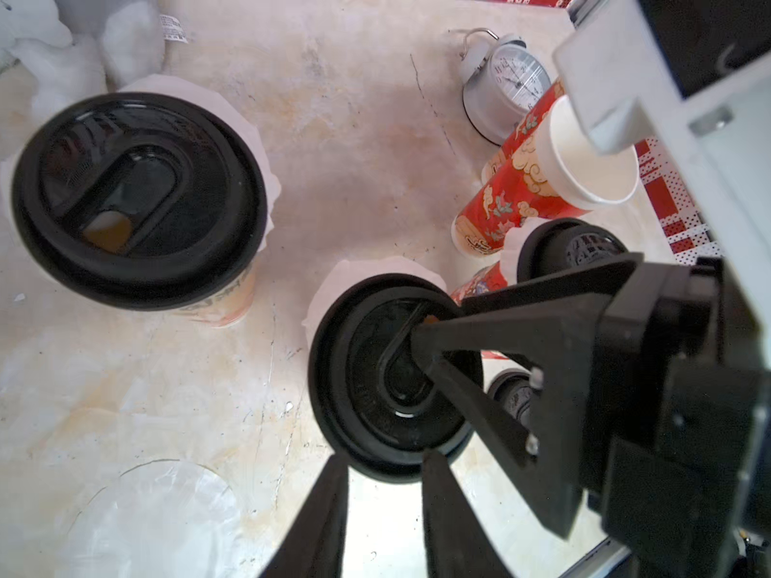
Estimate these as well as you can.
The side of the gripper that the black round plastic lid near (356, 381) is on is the left.
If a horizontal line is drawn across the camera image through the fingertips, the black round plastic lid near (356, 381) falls above it.
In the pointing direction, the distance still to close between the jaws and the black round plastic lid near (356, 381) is 4.3 centimeters.
